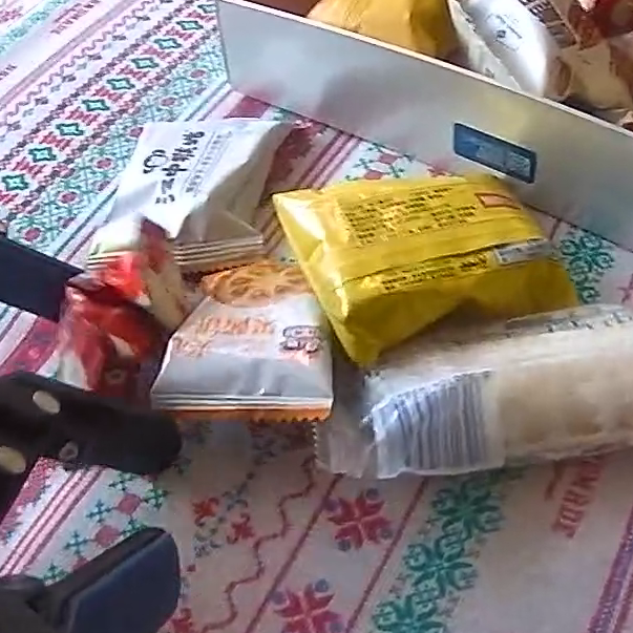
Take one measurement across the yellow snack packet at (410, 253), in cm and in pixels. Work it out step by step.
Real span ≈ 6.8 cm
Opposite edges: (310, 283), (534, 218)
Apparent span = sqrt((534 - 310)^2 + (283 - 218)^2) = 233 px
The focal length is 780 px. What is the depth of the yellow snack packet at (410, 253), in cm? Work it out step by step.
Distance = focal length * real span / apparent span = 780 * 6.8 / 233 = 22.8 cm
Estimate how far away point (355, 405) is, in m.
0.197
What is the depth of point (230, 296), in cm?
22.5
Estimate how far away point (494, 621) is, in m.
0.182
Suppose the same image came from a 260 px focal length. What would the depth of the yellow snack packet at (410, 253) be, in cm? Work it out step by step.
Distance = focal length * real span / apparent span = 260 * 6.8 / 233 = 7.6 cm
